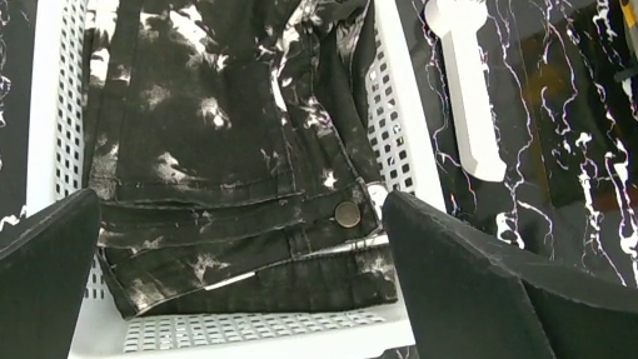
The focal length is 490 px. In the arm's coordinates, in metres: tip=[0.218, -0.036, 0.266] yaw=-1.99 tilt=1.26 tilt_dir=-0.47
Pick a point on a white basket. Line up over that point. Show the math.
White basket: pixel (159, 350)
Where the gripper would land: (199, 277)
Offset right in the picture ~ -0.024 m
Offset up in the picture ~ -0.046 m
Picture right, in the arm's axes = (cos(yaw), sin(yaw)) = (cos(-1.99), sin(-1.99)) = (-0.407, -0.913)
Picture up, in the arm's axes = (-sin(yaw), cos(yaw)) = (0.913, -0.407)
Move = offset right * picture right + offset up * picture up = -0.024 * (-0.407, -0.913) + (-0.046) * (0.913, -0.407) = (-0.032, 0.041) m
Target = tip + move = (0.218, -0.036) + (-0.032, 0.041) = (0.186, 0.005) m
Distance to move = sqrt((-0.032)**2 + 0.041**2) = 0.052 m
Lined up already (within 0.02 m)? 0.052 >= 0.02, so no
